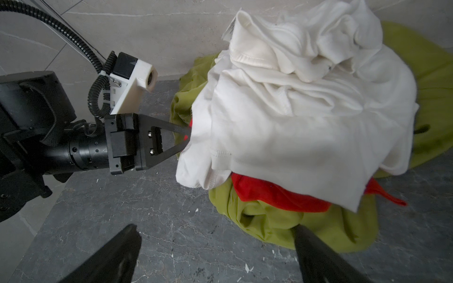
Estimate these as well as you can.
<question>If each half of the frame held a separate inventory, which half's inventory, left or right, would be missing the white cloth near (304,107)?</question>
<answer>left</answer>
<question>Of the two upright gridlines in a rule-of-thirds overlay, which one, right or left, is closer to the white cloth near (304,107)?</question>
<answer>right</answer>
